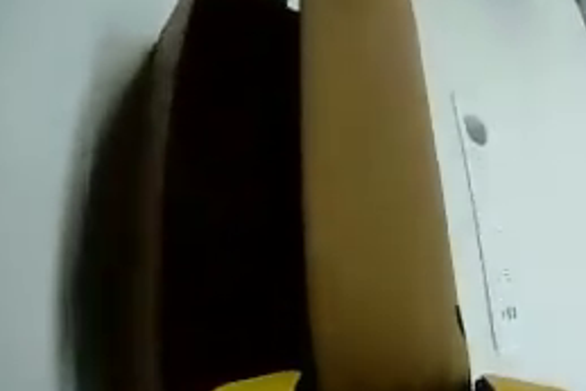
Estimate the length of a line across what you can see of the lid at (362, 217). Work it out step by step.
Physical span ≈ 4.0 cm
Endpoints: (304, 221), (444, 212)
Span in pixels = √((444 − 304)² + (221 − 212)²) = 140 px
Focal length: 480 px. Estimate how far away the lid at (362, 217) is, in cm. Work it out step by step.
Distance = focal length × physical span ÷ span in pixels = 480 × 4.0 ÷ 140 = 13.7 cm
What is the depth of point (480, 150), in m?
0.558
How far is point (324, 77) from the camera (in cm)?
15.5
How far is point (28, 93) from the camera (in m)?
0.255
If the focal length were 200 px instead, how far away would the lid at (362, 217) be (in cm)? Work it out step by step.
Distance = focal length × physical span ÷ span in pixels = 200 × 4.0 ÷ 140 = 5.7 cm
